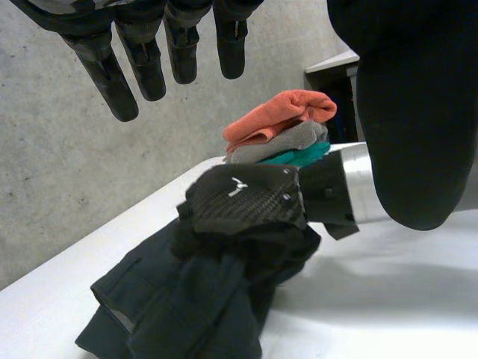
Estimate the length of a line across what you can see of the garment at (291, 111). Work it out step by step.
Physical size: about 24.6 cm
Opposite edges: (224, 135), (328, 98)
Apparent size = sqrt((328 - 224)^2 + (135 - 98)^2) = 110 px
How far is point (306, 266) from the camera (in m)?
0.361
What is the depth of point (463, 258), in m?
0.301
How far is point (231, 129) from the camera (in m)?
0.676
